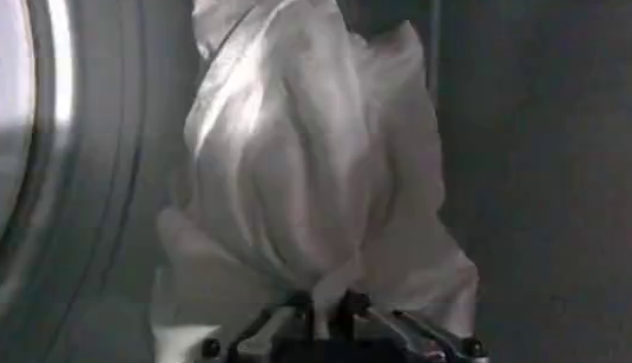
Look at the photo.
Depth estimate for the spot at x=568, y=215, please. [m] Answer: 0.208 meters
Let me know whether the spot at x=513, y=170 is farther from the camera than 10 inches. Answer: No
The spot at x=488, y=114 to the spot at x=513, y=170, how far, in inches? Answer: 1.3 inches
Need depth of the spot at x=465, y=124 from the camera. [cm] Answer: 20.6 centimeters
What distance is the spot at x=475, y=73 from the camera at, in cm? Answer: 20.7 centimeters
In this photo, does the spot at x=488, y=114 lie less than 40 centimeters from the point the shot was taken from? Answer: Yes
